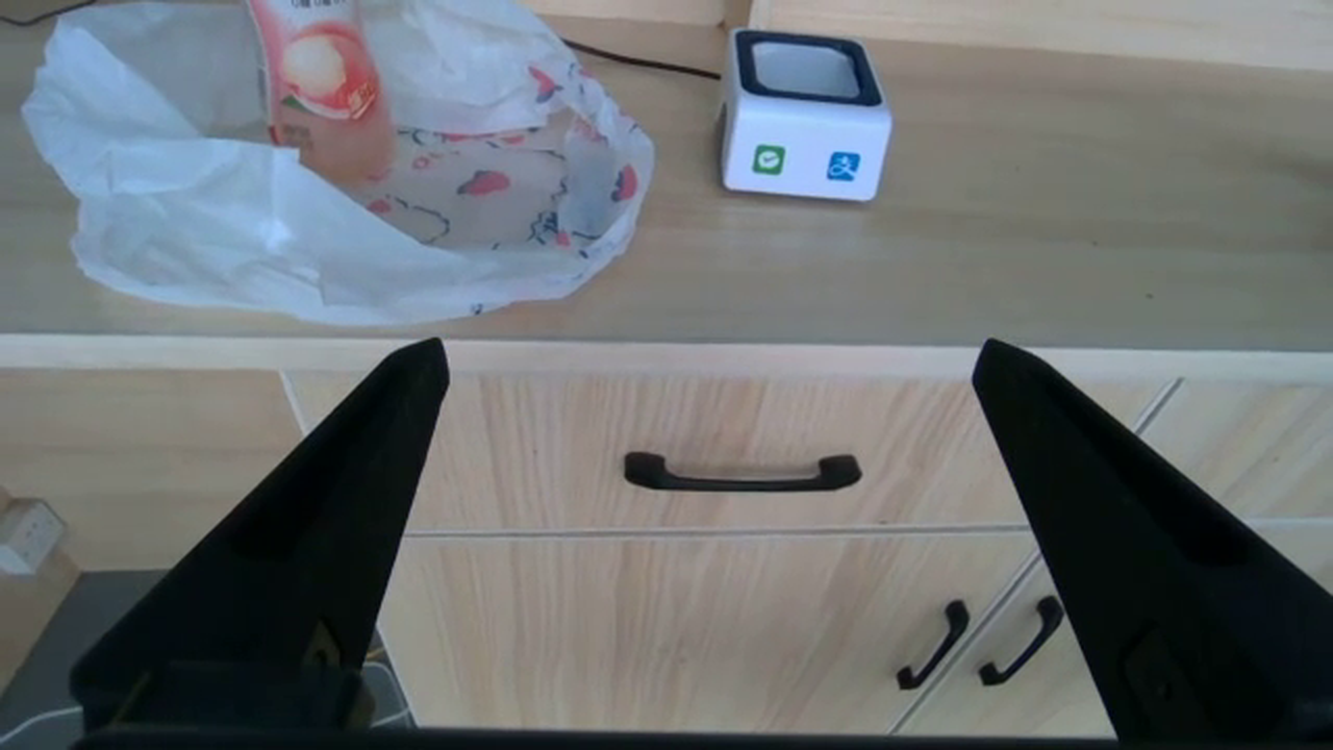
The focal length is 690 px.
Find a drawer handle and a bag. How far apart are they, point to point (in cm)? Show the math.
Drawer handle: at (650, 476), depth ≈ 36.3 cm
Bag: at (496, 215), depth ≈ 37.6 cm
Difference in the image plane ≈ 16.5 cm
Depth difference = 37.6 - 36.3 = 1.3 cm
Straight-line distance = √(difference in the image plane² + depth difference²) = √(16.5² + 1.3²) = 16.6 cm
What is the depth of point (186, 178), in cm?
22.2
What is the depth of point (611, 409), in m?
0.342
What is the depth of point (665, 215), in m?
0.397
